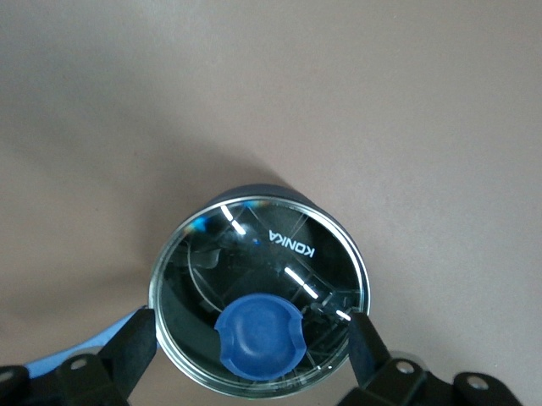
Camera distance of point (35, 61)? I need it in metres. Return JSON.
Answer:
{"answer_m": 0.288}
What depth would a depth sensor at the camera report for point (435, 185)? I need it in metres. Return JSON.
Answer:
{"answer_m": 0.327}
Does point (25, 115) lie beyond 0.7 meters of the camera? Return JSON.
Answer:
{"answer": false}
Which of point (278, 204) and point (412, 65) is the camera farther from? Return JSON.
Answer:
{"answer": "point (412, 65)"}
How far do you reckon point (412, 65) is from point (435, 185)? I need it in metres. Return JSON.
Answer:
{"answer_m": 0.118}
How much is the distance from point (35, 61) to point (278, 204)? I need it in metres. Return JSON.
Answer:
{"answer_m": 0.255}
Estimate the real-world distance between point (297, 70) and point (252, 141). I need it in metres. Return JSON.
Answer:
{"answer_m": 0.076}
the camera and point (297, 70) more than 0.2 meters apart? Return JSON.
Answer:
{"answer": true}
